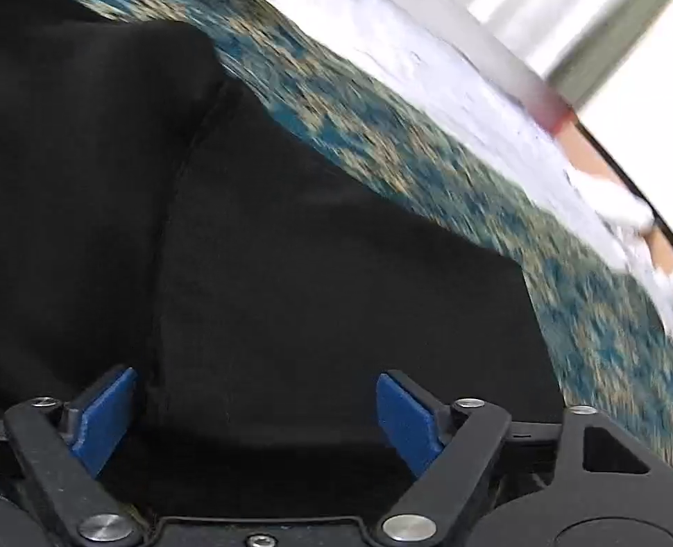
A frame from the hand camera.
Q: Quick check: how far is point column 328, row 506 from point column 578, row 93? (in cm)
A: 195.2 centimeters.
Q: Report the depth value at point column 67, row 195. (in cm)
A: 17.7 centimeters.
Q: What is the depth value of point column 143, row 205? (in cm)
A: 19.9 centimeters.
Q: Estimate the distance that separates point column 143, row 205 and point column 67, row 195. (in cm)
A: 3.2 centimeters.
